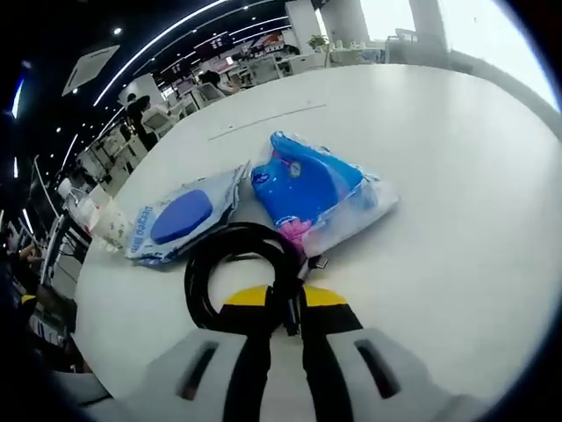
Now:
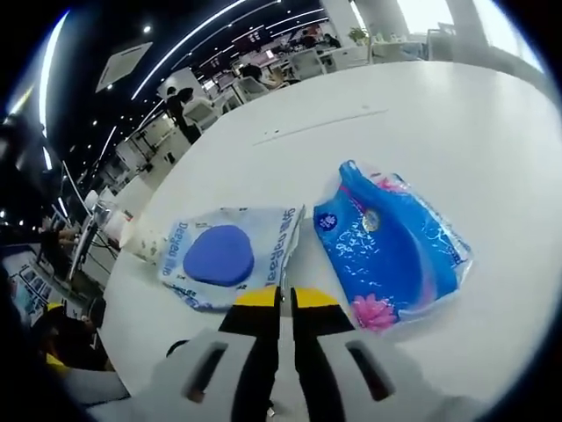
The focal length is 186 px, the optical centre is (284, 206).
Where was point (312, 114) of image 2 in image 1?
[260, 112]
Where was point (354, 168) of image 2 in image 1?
[280, 135]
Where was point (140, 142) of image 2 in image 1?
[99, 153]
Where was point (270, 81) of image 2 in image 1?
[228, 87]
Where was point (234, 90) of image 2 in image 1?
[193, 97]
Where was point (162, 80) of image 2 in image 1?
[124, 86]
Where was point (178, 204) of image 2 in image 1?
[142, 196]
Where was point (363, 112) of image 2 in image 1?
[303, 107]
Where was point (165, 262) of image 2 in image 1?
[133, 241]
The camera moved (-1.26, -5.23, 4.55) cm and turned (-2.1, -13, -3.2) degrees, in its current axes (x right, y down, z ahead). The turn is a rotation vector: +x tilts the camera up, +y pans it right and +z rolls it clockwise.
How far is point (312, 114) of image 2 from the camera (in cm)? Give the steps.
In image 1: (260, 112)
Lens distortion: too large to triangulate
Depth ≈ 38.2 cm
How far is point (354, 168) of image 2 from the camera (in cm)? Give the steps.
In image 1: (280, 135)
Lens distortion: small
Corrected for the turn = (280, 135) rotated by (2.1, 13, 3.2) degrees = (327, 126)
Shift in y = 126 - 168 = -42 px
Pixels from centre = 126 - 206 = -80 px
Depth = (focal length · move down - pixels from centre · move ahead) / shift = (186 · (-5.23) - (-80) · 4.55) / (-42) = (-972.78 - (-364)) / (-42) = -608.78 / (-42) = 14.5 cm
